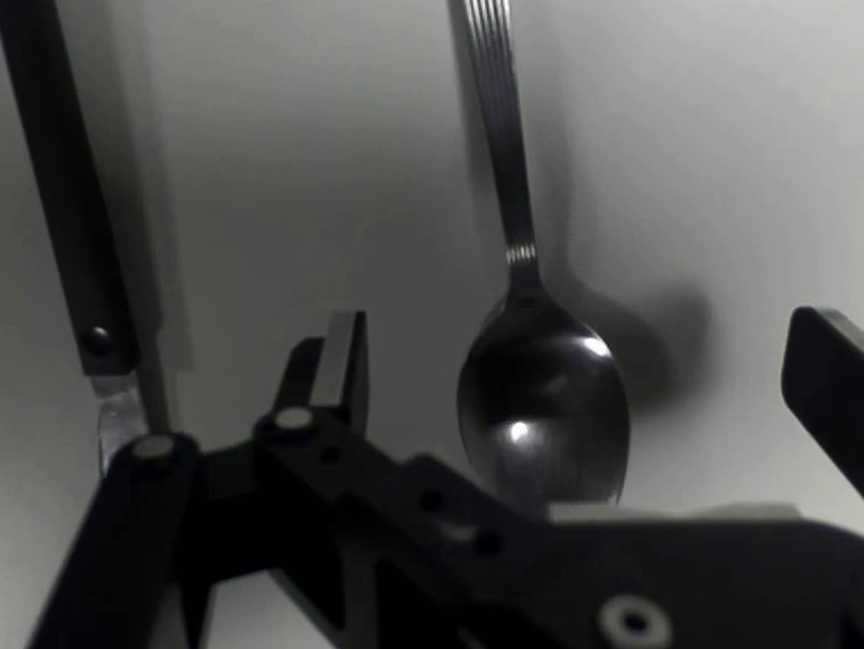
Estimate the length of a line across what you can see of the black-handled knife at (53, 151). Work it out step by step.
Actual size: about 1.2 cm
Opposite edges: (31, 157), (87, 143)
Size in pixels = sqrt((87 - 31)^2 + (157 - 143)^2) = 58 px
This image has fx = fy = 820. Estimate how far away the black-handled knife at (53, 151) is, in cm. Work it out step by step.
Depth = focal length * actual size / size in pixels = 820 * 1.2 / 58 = 17.0 cm
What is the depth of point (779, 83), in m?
0.180
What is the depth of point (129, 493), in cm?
9.8
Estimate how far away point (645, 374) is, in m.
0.207
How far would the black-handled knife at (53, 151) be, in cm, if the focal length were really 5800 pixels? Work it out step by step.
Depth = focal length * actual size / size in pixels = 5800 * 1.2 / 58 = 120.0 cm
